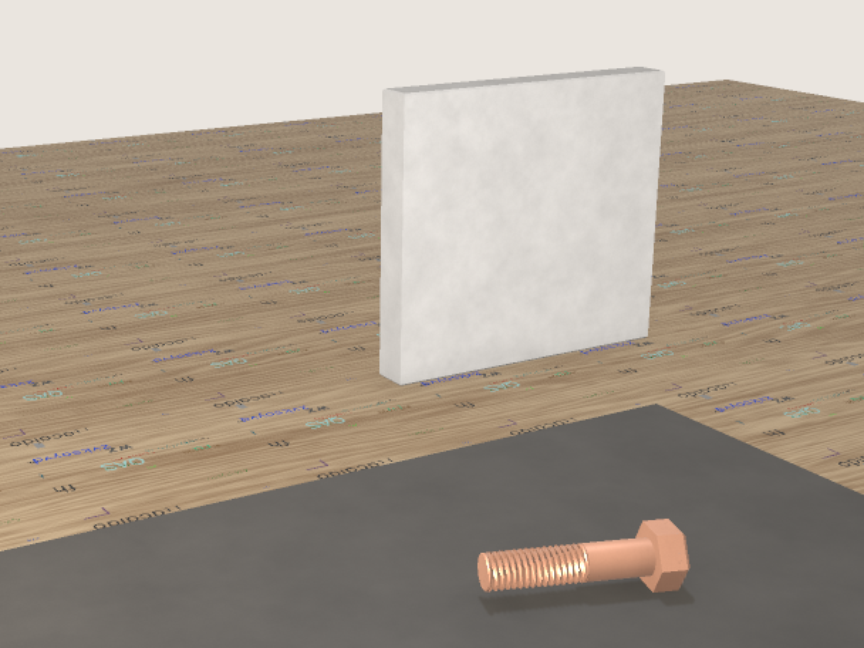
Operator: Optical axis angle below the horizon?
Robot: 17 deg
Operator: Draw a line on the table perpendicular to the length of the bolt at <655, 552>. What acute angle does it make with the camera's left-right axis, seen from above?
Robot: 74 deg
